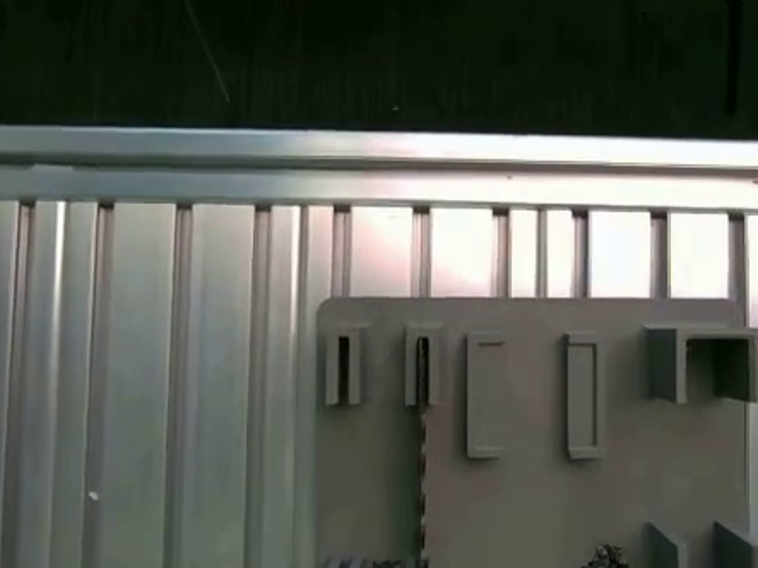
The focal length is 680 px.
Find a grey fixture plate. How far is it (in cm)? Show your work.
Position in the image: (550, 466)
Edges: (317, 496), (745, 496)
Apparent size = 745 − 317 = 428 px
Actual size ≈ 20.6 cm
Depth = focal length × actual size / apparent size = 680 × 20.6 / 428 = 32.7 cm
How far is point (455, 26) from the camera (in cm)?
114.8
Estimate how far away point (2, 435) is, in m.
0.330
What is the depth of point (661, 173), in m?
0.341
